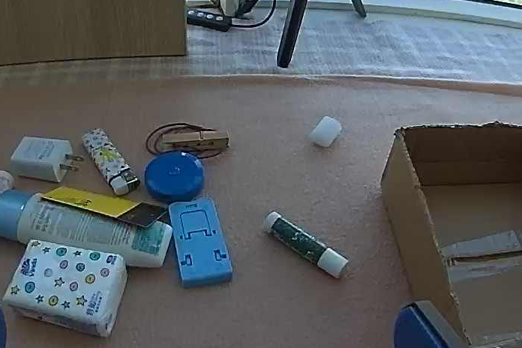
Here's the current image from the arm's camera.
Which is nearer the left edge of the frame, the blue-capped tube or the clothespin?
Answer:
The blue-capped tube
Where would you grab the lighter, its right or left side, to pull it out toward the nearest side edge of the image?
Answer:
Left
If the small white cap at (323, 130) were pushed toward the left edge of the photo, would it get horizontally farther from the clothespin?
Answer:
No
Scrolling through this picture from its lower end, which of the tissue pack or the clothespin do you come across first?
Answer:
The tissue pack
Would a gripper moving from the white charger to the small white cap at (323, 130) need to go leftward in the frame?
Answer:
No
